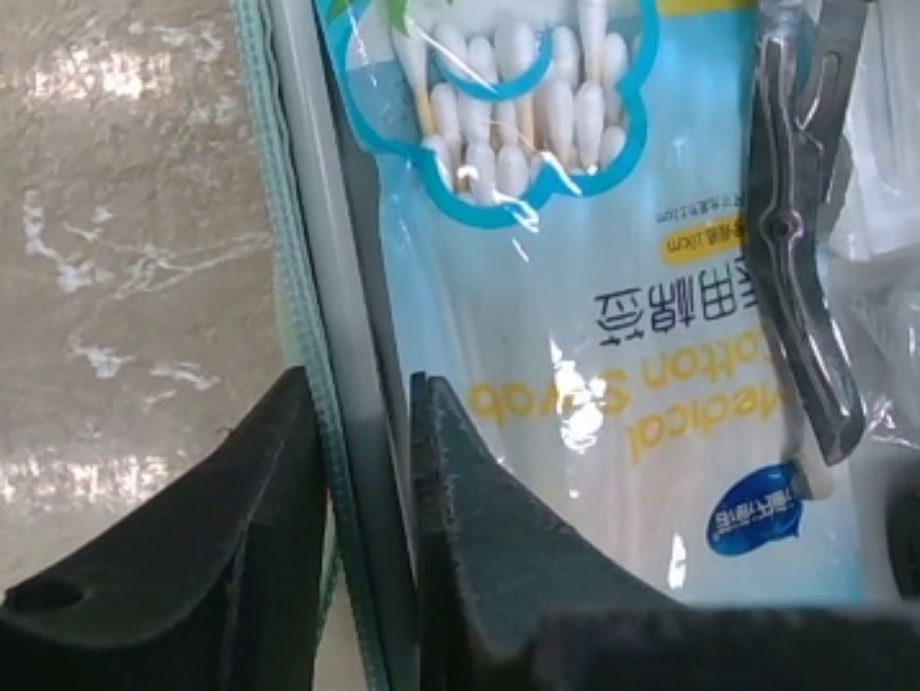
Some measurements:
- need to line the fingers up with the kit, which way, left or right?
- right
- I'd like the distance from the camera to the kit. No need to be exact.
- 7 inches
